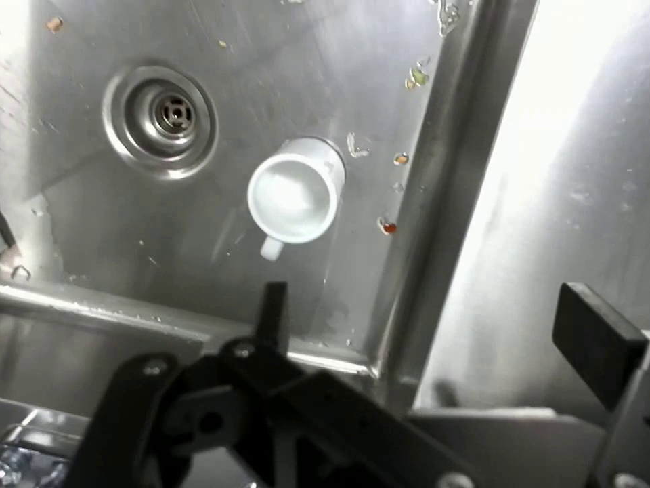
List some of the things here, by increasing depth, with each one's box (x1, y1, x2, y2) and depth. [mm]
white mug: [247, 137, 345, 261], 472 mm
metal sink drain: [102, 66, 217, 180], 559 mm

